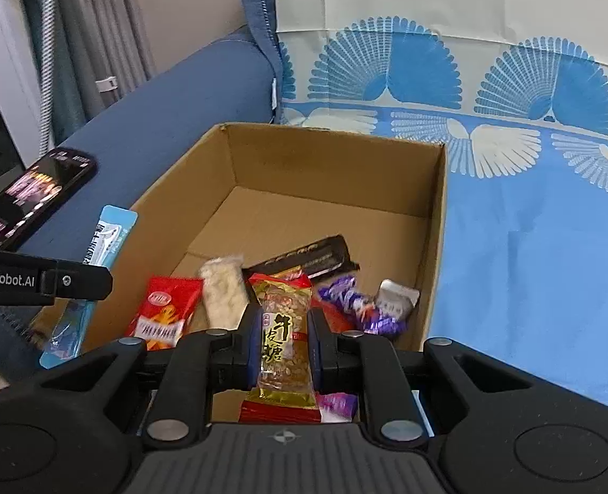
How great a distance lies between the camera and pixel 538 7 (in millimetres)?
486

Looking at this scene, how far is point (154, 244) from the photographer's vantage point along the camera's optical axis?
0.404m

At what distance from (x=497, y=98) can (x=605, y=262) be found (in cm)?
34.3

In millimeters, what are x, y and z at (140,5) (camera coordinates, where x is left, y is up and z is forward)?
(451, 665, 886)

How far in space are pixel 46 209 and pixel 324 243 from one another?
11.36 inches

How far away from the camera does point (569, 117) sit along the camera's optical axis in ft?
1.854

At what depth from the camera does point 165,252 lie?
0.423 m

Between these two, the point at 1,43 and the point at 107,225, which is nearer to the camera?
the point at 107,225

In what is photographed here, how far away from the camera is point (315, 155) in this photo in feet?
1.530

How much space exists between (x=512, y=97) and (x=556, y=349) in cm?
44.9

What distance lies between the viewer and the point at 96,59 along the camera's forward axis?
73.9 cm

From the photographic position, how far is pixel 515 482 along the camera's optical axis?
4.3 centimetres

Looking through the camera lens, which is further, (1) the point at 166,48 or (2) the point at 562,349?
(1) the point at 166,48

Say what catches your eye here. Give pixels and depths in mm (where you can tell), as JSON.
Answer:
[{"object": "pale cracker pack", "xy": [226, 286], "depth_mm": 381}, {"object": "light blue patterned cloth", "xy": [582, 270], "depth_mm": 406}, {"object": "dark bar", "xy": [311, 260], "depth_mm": 416}, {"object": "brown peanut candy", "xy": [285, 339], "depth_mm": 127}, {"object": "open cardboard box", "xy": [436, 207]}, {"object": "red packet", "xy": [168, 308], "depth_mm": 376}]

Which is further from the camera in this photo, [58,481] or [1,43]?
[1,43]

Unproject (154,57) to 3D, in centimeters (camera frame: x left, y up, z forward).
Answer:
(43.0, 54.3, 99.5)

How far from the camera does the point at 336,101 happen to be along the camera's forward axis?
690 millimetres

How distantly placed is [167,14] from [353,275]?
2.968 feet
